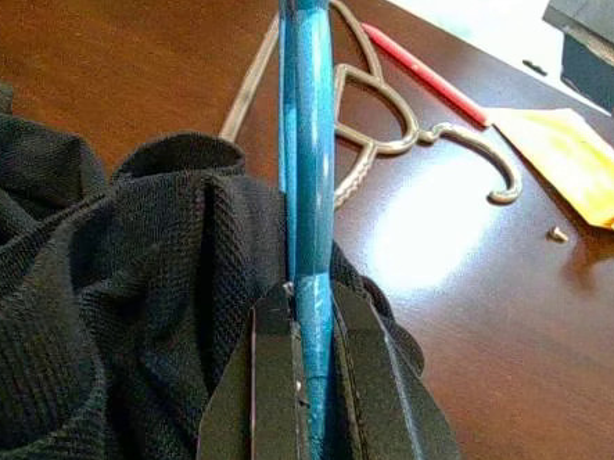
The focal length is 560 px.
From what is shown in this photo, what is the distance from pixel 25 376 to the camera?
0.074m

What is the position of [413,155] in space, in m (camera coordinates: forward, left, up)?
(0.368, -0.069, 0.048)

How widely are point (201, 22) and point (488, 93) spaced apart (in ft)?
0.826

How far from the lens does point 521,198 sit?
0.395 metres

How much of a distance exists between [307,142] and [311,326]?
0.028m

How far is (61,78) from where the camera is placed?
0.873 ft

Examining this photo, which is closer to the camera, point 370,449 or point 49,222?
point 370,449

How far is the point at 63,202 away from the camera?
0.615 feet

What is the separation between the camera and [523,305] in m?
0.320

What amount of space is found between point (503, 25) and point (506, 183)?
16.75 inches

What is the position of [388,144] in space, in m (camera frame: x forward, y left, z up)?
(0.355, -0.051, 0.054)

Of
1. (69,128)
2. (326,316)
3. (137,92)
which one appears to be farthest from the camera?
(137,92)

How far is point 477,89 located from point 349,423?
449 millimetres

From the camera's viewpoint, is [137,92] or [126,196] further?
[137,92]

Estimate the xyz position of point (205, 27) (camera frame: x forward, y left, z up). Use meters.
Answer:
(0.355, 0.065, 0.132)

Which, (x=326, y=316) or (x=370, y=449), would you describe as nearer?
(x=370, y=449)

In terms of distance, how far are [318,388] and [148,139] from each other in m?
0.211

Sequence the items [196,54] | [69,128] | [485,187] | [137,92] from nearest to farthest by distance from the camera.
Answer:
[69,128] < [137,92] < [196,54] < [485,187]

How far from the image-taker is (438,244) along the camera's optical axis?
0.321 meters

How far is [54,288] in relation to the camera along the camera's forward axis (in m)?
0.081

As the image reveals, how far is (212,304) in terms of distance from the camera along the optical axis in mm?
105

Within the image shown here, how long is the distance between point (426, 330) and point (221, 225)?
0.629 feet

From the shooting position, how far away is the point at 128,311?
0.339 ft
